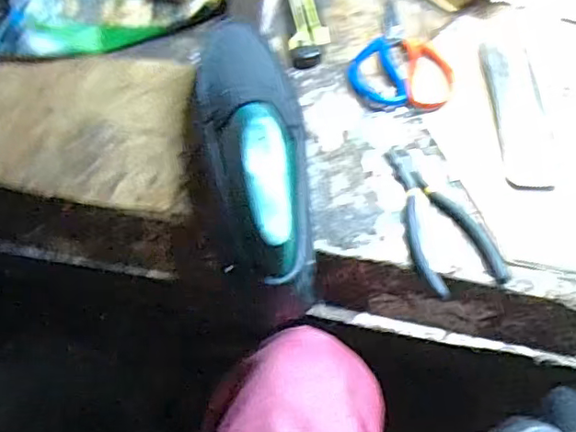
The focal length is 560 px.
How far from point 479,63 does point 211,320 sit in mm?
614

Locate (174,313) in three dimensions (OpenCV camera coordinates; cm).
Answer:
(-19.0, 16.3, 94.2)

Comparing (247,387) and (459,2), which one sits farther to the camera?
(459,2)

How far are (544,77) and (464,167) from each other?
0.495 feet

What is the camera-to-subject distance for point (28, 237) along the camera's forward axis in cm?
50.7

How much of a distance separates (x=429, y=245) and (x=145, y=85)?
303 millimetres

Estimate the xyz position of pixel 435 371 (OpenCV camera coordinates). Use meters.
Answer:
(0.186, 0.196, 0.710)

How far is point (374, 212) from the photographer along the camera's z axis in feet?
1.59

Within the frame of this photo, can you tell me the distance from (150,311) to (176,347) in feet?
0.25

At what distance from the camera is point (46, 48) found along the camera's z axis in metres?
0.54

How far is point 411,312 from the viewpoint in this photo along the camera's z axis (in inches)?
19.14

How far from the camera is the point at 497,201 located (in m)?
0.49

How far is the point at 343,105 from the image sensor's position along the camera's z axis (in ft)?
1.81

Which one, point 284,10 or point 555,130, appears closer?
point 555,130

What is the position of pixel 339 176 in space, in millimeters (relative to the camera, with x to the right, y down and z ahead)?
(46, -36, 505)

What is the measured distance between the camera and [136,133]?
516 mm

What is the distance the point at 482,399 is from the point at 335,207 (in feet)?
1.24

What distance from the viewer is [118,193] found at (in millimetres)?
478

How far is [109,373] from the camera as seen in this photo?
2.816ft

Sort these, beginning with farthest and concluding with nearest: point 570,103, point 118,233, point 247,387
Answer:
point 570,103
point 118,233
point 247,387

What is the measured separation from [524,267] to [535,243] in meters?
0.03

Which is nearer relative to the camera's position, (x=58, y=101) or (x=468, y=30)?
(x=58, y=101)

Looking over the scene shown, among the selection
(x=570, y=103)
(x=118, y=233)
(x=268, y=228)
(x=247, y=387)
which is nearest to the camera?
(x=268, y=228)
